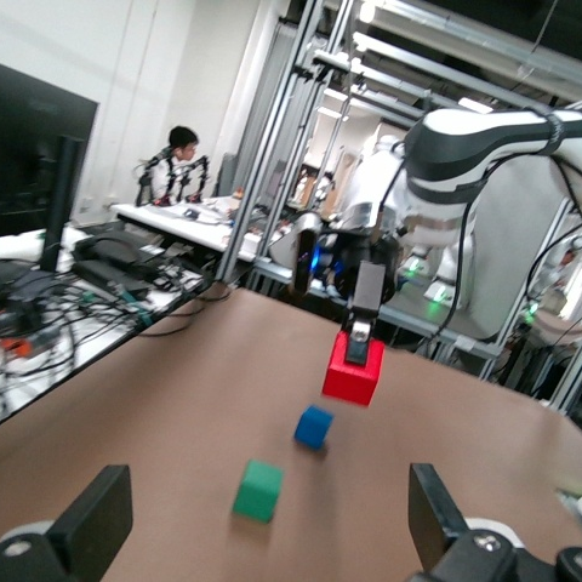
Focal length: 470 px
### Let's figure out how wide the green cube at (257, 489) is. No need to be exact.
For the green cube at (257, 489), the width is 50mm.

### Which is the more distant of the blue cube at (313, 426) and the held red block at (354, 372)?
Checking the blue cube at (313, 426) against the held red block at (354, 372), the farther from the camera turns out to be the blue cube.

